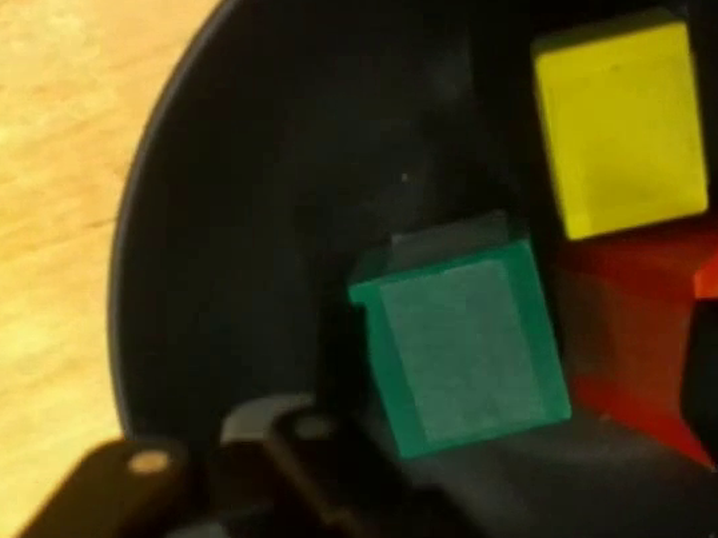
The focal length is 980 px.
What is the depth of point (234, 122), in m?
0.178
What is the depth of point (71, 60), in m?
0.218
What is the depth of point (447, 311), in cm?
19.3
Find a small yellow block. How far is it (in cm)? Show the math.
Location: (611, 68)
Opposite edges: (603, 24), (643, 225)
Span in pixels = sqrt((643 - 603)^2 + (225 - 24)^2) = 205 px
Real span ≈ 3.9 cm
Depth = focal length * real span / span in pixels = 980 * 3.9 / 205 = 18.6 cm
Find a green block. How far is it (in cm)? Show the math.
Location: (446, 289)
Opposite edges: (430, 230), (482, 440)
Span in pixels = sqrt((482 - 430)^2 + (440 - 230)^2) = 216 px
Real span ≈ 4.5 cm
Depth = focal length * real span / span in pixels = 980 * 4.5 / 216 = 20.4 cm
